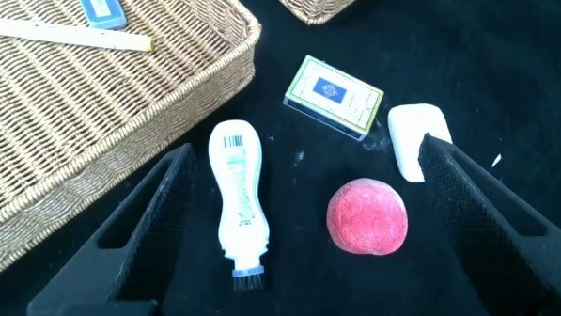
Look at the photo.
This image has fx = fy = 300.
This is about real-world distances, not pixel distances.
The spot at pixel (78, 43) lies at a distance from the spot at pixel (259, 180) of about 9.1 inches.
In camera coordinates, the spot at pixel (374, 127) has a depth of 13.5 inches.
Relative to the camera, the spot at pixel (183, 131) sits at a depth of 12.0 inches.
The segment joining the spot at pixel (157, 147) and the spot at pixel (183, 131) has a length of 1.2 inches.
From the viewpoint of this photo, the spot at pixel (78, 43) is 12.1 inches away.
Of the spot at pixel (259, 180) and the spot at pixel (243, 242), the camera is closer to the spot at pixel (243, 242).
